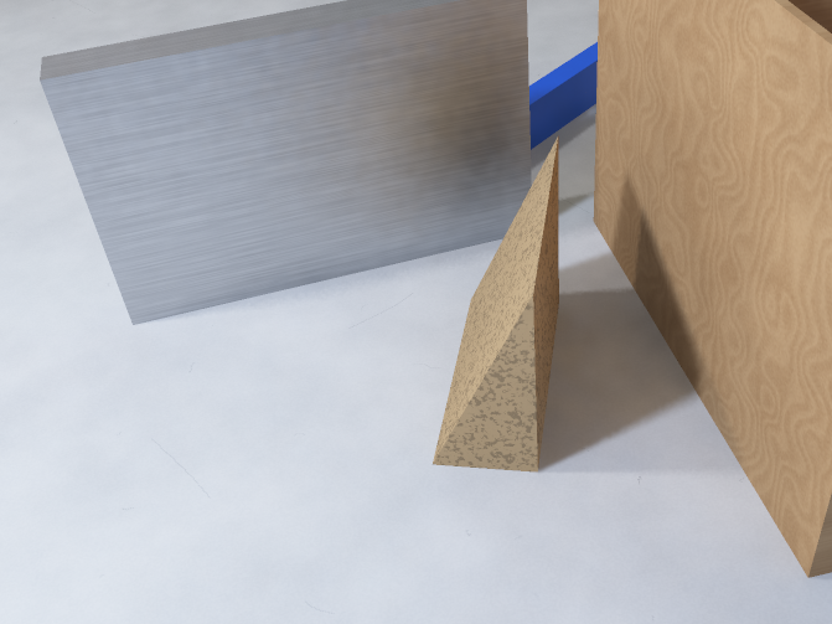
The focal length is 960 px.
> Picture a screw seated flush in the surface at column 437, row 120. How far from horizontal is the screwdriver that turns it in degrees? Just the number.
0
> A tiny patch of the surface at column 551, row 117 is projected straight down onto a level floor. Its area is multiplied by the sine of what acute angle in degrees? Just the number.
0
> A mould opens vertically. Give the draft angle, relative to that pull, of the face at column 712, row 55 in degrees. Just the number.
0
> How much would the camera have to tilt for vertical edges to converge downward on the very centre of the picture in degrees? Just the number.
51
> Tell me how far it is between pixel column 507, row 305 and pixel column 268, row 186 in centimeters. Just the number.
12.4
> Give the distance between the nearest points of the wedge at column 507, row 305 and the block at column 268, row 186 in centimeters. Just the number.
3.6
